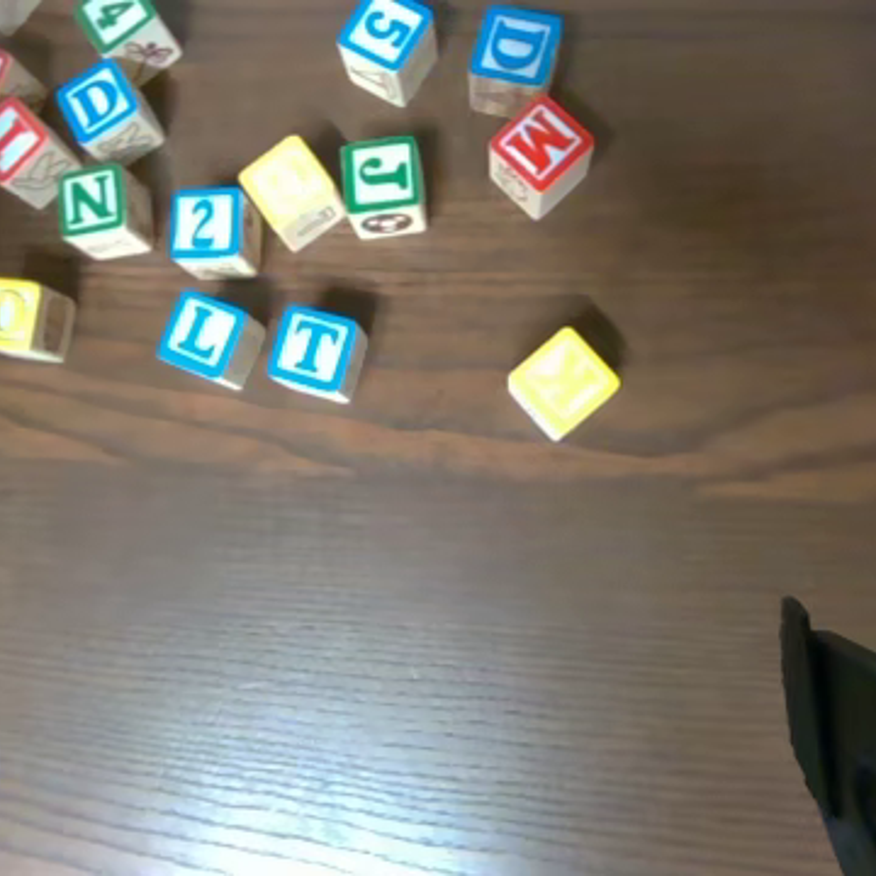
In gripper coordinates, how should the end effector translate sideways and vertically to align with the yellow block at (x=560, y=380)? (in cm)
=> 7.2 cm to the right and 3.2 cm down.
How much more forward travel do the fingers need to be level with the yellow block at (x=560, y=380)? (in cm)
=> 20.3 cm.
